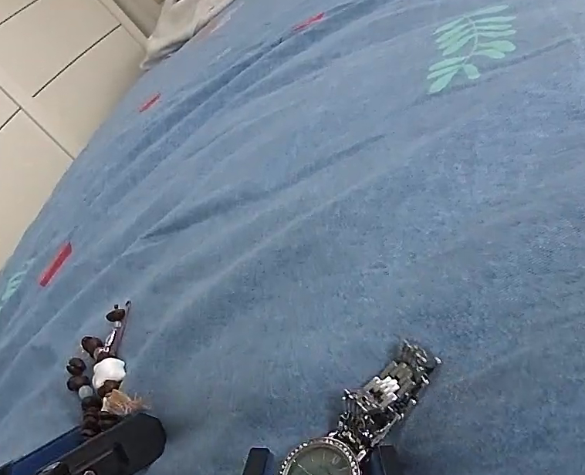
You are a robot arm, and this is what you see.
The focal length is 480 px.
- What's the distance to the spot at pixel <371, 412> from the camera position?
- Its depth is about 10.4 centimeters.
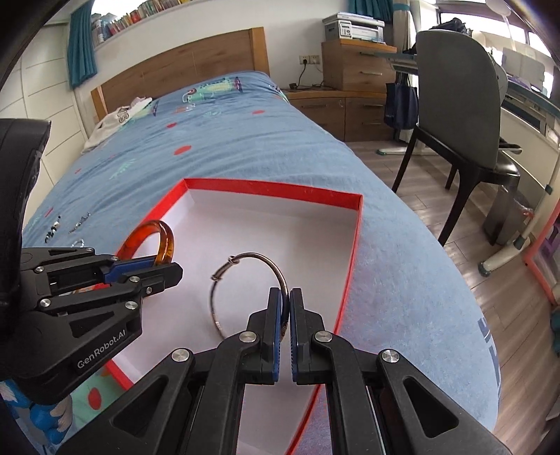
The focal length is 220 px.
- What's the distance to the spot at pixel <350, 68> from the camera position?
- Its depth is about 111.2 centimeters.
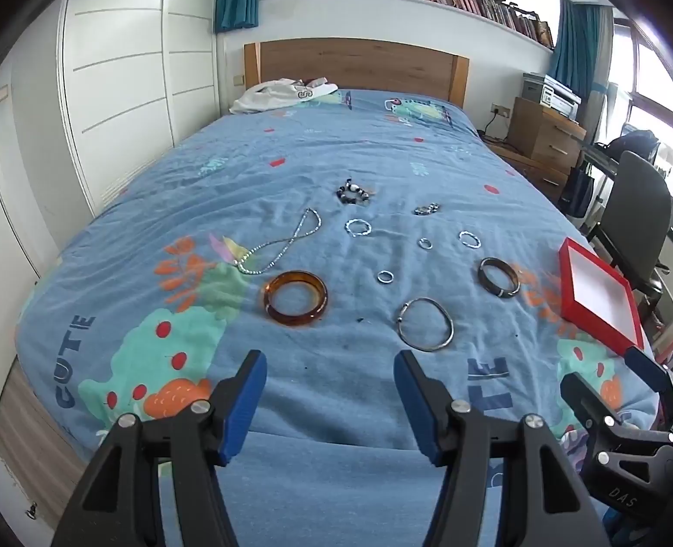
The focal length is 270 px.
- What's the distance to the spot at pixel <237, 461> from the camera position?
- Its depth is about 16.7 centimeters.
